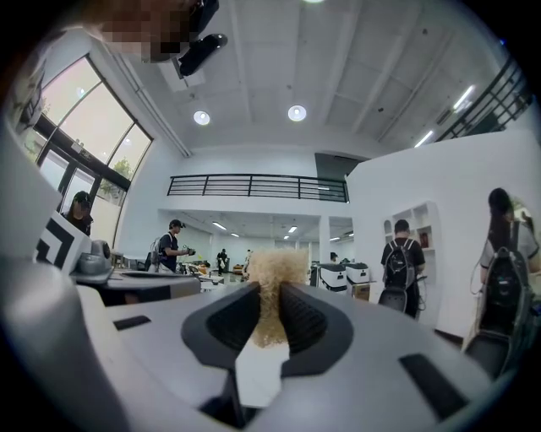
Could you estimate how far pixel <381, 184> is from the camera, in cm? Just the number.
213
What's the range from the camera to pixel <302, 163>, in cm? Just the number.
406
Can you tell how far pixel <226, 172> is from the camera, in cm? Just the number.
392
